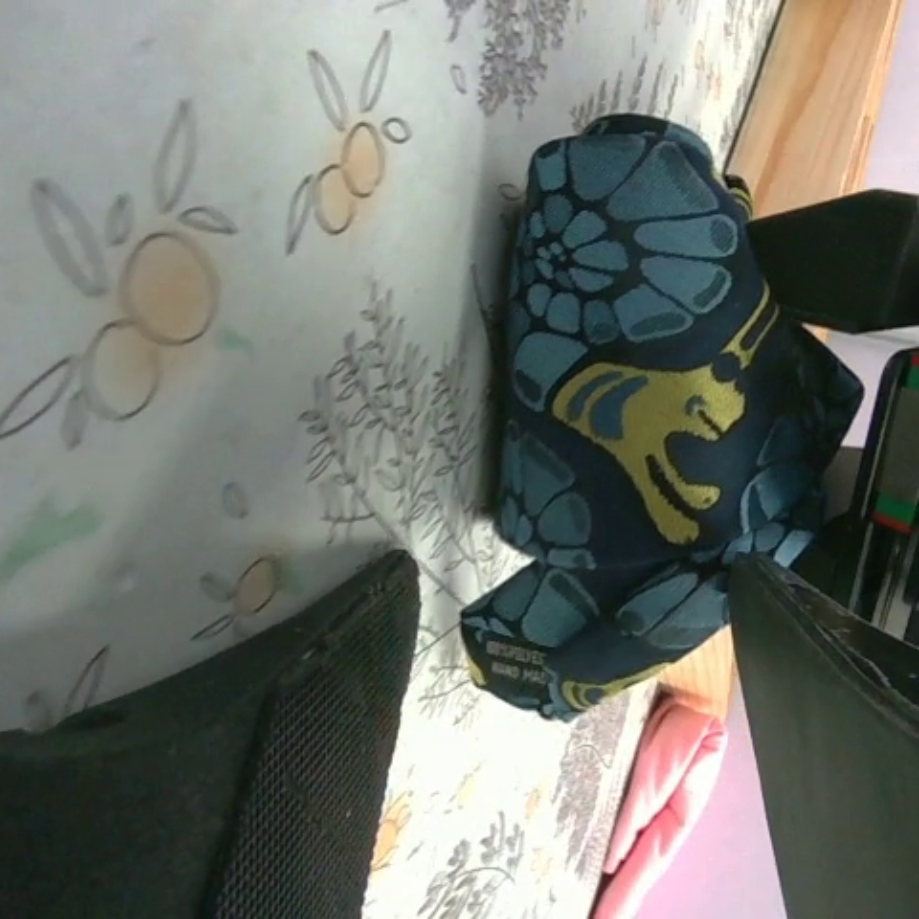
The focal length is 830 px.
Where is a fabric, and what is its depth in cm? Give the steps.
Location: (680, 401)
Edge pixels: (636, 682), (710, 154)
Size in the image = √((710 − 636)² + (682 − 154)²) = 533 px
Real size ≈ 9.8 cm
Depth = focal length × real size / size in the image = 830 × 9.8 / 533 = 15.3 cm
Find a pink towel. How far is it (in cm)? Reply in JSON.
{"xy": [680, 745], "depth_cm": 56.9}
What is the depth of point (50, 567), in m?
0.08
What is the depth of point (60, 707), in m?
0.08
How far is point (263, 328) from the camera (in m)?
0.10
